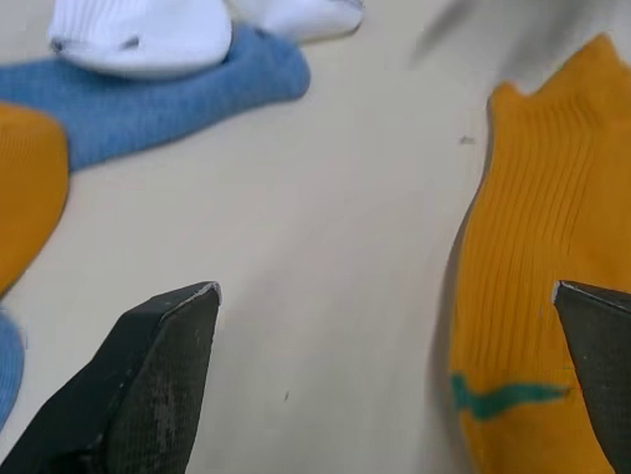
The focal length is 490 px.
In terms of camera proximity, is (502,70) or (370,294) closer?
(370,294)

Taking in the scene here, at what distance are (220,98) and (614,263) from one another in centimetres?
16.9

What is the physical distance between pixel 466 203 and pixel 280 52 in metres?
0.119

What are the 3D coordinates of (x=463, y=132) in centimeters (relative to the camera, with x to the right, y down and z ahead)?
(6.7, -4.7, 21.8)

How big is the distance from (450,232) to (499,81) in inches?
4.27

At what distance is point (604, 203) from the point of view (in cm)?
18.2

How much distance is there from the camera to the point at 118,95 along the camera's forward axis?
0.213m

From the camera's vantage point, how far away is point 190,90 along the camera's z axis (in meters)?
0.214

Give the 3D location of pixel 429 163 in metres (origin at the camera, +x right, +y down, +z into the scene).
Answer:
(0.048, -0.031, 0.205)

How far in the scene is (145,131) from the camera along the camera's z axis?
20.3cm

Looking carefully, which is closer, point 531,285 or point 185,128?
point 531,285

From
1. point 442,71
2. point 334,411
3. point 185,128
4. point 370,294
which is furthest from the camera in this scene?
point 442,71

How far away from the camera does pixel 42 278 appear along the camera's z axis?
0.164 m

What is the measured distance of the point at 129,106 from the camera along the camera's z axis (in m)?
0.208

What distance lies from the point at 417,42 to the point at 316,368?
0.640 ft

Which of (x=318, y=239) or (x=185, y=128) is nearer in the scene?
(x=318, y=239)

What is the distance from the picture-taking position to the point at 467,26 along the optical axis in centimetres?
27.7

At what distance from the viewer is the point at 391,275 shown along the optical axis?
167mm

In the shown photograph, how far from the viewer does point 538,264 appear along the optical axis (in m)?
0.164

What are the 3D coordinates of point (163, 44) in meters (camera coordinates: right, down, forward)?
(-0.069, -0.088, 0.229)

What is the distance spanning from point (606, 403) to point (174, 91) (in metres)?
0.195

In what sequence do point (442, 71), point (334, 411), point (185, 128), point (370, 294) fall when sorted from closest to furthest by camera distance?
point (334, 411)
point (370, 294)
point (185, 128)
point (442, 71)

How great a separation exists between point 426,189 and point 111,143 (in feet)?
0.414
